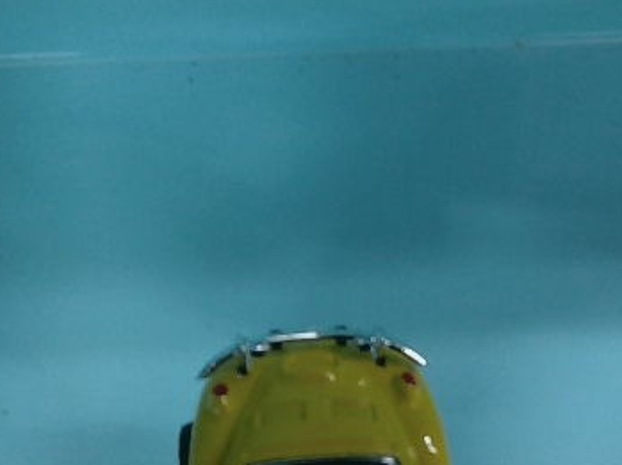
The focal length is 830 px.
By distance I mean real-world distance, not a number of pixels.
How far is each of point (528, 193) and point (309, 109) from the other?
5.6 cm

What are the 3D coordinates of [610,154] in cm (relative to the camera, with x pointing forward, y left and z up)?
(20.4, -7.1, 1.8)

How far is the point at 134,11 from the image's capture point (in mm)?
184

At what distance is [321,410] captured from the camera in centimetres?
14.4

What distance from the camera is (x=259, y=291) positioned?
19.8cm

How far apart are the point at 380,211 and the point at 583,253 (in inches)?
1.96

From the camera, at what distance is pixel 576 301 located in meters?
0.20

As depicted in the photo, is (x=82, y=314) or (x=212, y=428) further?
(x=82, y=314)

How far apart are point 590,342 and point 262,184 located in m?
0.09

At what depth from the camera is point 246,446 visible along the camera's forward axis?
0.461 feet

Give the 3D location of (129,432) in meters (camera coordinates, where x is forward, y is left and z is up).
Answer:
(0.197, 0.044, -0.049)

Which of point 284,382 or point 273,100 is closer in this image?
point 284,382

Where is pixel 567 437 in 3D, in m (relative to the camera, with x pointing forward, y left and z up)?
(0.203, -0.063, -0.050)

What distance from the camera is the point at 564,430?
20.3 centimetres

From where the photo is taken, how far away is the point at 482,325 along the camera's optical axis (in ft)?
0.66

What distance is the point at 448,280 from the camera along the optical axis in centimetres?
20.1

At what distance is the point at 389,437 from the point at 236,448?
0.03 m

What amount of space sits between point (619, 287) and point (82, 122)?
134 millimetres

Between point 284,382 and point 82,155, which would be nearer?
point 284,382

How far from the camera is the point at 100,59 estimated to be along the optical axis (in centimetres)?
19.6

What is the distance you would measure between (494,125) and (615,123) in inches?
1.13
